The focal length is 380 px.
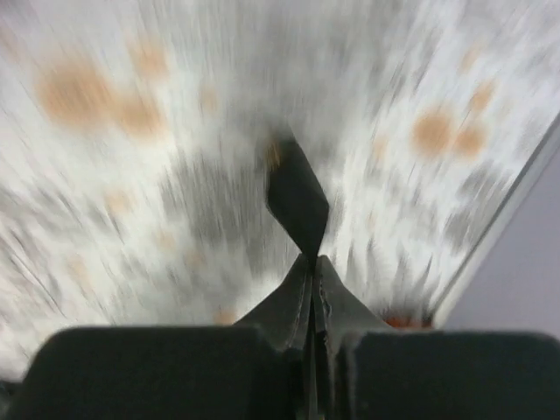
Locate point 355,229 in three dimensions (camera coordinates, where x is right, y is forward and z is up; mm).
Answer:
(72, 353, -19)

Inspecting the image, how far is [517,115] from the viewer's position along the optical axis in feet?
1.14

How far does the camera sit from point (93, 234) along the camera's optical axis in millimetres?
313

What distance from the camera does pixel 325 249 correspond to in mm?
354

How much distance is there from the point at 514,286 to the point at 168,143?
0.37m

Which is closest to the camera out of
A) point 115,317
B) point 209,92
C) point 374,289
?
point 209,92

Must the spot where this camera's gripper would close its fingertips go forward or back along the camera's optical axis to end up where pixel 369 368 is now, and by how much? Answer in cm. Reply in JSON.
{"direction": "back", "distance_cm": 11.8}

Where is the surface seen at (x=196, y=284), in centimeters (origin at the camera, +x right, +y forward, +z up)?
(-7.3, 34.1, -6.6)

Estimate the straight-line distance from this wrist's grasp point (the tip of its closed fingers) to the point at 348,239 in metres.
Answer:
0.21

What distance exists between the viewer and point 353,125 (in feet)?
1.06

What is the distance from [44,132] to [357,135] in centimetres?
24.0

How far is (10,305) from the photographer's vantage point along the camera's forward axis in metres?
0.32

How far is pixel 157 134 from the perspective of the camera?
30.0 cm

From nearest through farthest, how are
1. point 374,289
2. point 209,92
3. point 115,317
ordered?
point 209,92, point 115,317, point 374,289

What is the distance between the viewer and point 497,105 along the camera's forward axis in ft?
1.12

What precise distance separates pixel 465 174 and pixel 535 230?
112mm

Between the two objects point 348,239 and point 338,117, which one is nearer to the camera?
point 338,117

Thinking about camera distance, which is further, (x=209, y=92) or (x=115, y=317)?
(x=115, y=317)

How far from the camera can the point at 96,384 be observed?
0.105 feet

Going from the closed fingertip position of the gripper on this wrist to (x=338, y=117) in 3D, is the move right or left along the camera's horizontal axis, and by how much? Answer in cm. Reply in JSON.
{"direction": "right", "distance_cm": 3.6}

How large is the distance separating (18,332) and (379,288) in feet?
1.04

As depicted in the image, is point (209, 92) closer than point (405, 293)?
Yes

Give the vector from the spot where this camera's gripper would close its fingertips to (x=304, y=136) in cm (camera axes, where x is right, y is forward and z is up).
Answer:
(0.7, 17.1, 8.2)

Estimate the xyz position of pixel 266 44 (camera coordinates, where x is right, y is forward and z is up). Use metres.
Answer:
(-0.010, 0.294, 0.128)

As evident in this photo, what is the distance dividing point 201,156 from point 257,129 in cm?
5.0

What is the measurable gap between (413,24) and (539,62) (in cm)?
13.9

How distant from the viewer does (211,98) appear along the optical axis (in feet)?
0.98
